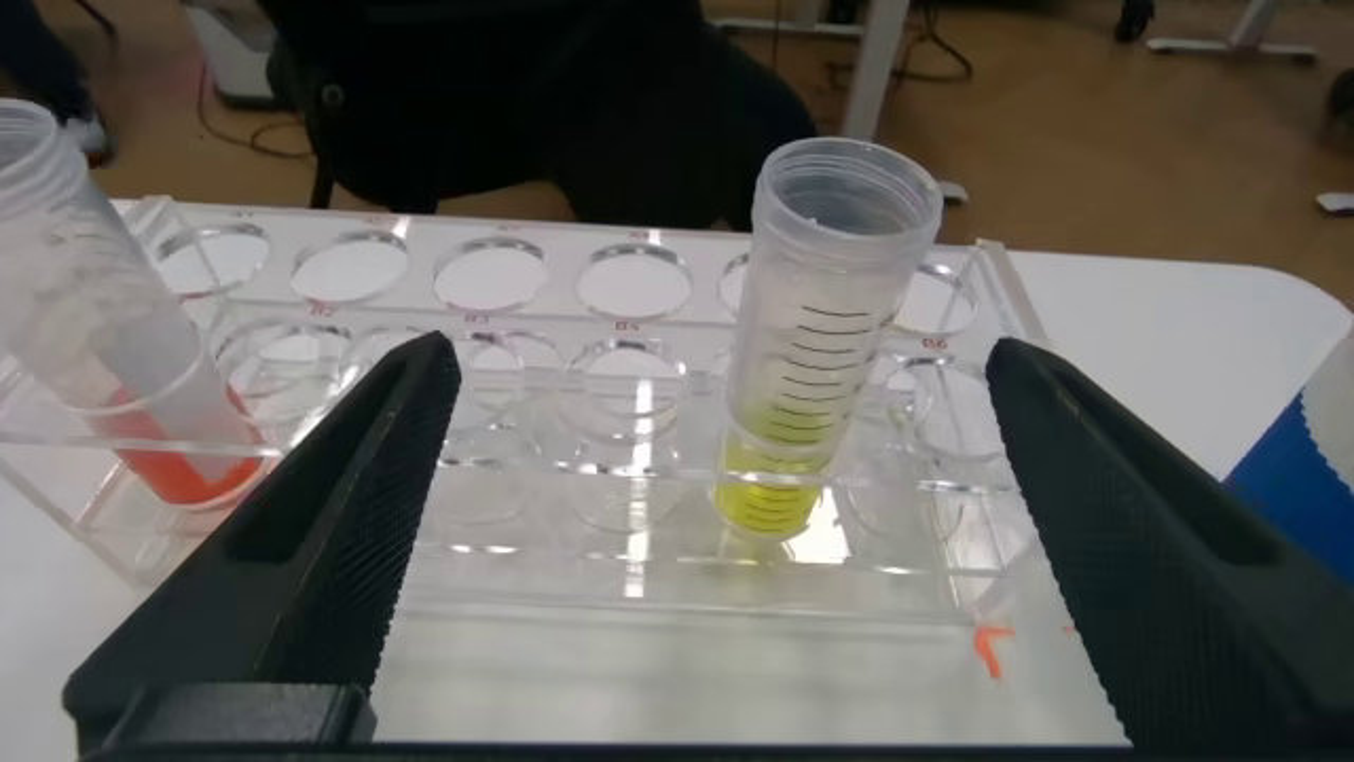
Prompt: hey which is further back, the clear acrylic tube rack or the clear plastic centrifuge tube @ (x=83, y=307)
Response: The clear acrylic tube rack

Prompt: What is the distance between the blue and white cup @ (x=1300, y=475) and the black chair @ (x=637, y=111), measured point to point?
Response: Approx. 706 mm

